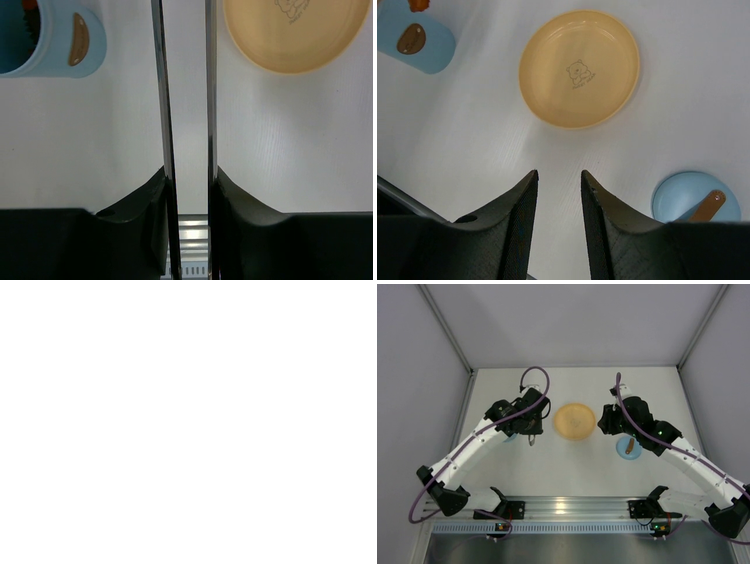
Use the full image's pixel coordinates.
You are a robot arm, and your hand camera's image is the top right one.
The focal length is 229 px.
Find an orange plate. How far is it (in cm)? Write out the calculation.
Pixel: (578, 67)
Endpoints: (534, 113), (623, 25)
Apparent size = sqrt((623 - 534)^2 + (113 - 25)^2) = 125 px
Actual size ≈ 19.6 cm
Distance from the camera = focal length * actual size / apparent size = 229 * 19.6 / 125 = 35.9 cm
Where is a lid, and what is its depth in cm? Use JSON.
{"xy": [677, 198], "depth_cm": 31.3}
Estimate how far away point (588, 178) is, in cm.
12.5
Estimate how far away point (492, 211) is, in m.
0.081
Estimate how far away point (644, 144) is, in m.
0.349
